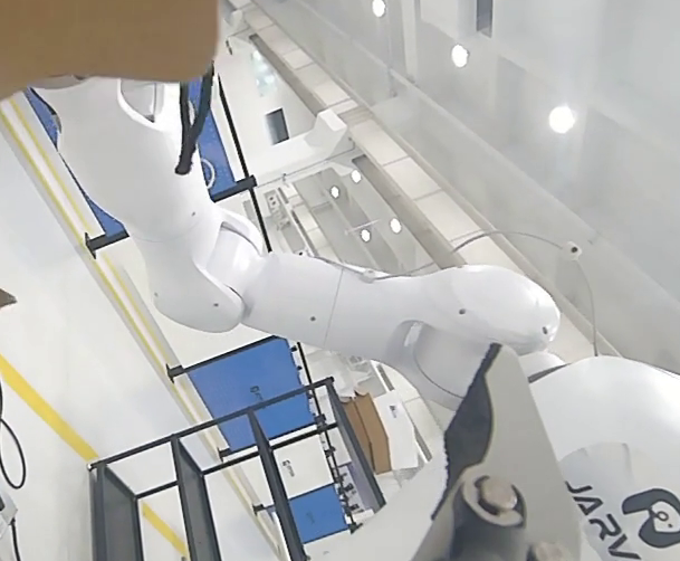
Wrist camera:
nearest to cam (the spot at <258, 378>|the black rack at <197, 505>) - The black rack at <197, 505>
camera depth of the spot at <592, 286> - 505 cm
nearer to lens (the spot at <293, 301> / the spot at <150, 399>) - The spot at <293, 301>
